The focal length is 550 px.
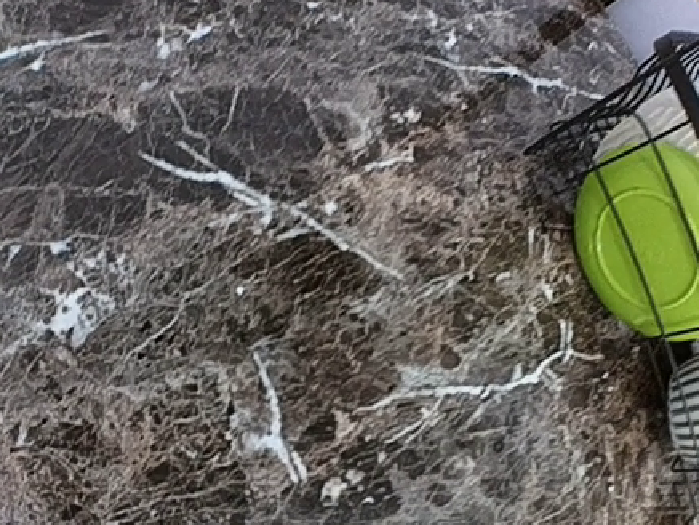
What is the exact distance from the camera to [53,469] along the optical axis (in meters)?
0.211

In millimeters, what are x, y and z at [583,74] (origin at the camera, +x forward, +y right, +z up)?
(535, 251, 205)

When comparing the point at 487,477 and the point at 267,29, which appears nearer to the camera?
the point at 487,477

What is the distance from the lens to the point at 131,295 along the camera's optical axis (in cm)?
25.4

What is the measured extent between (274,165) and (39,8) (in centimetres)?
17.9

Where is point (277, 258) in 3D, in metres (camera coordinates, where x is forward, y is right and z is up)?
(0.298, -0.039, 0.002)

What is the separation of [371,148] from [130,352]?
0.657ft

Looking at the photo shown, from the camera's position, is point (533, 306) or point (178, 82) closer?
point (178, 82)

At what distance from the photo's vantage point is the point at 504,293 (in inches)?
14.64

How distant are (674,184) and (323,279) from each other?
9.38 inches

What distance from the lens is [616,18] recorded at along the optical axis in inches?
27.22

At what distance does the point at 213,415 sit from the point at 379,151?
0.199 m

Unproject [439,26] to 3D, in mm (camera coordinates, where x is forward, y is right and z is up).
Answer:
(436, 76, 201)

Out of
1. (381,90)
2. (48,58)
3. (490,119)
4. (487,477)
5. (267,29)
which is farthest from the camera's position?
(490,119)

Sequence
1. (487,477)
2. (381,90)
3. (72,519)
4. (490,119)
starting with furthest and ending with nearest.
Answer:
(490,119)
(381,90)
(487,477)
(72,519)

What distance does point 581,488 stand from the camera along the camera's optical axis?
35.5 cm

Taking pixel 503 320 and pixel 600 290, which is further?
pixel 600 290

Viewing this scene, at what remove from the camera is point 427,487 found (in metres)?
0.297

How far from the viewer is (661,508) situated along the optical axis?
39.6cm

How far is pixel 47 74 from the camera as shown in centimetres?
26.5

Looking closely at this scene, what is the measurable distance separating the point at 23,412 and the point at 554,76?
1.710ft

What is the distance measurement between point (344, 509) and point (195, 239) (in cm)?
16.3

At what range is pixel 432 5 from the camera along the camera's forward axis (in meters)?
0.443
